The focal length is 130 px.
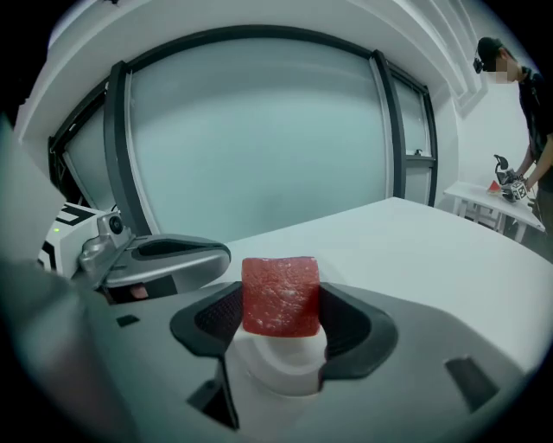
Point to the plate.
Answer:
[278, 363]

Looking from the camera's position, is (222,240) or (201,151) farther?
(222,240)

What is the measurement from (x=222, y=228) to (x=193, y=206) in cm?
18.9

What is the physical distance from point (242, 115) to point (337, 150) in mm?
532

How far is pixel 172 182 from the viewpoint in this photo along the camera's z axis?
0.520 metres

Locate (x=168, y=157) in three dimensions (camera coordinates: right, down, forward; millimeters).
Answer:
(-515, -288, 476)

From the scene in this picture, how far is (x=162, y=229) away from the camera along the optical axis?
0.577 metres

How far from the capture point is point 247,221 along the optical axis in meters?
0.676

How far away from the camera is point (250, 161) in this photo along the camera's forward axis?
1.896 feet

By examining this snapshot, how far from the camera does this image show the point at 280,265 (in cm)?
10.5

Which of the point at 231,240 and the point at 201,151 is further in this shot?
the point at 231,240

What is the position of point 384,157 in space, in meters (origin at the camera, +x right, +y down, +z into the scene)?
(0.772, -0.445, 0.744)

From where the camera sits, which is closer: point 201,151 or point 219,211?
point 201,151

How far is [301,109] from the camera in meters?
0.540

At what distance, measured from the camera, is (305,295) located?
0.325 ft

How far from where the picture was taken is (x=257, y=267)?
106mm

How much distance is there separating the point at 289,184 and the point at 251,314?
24.63 inches

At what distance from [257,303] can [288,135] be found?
679 mm
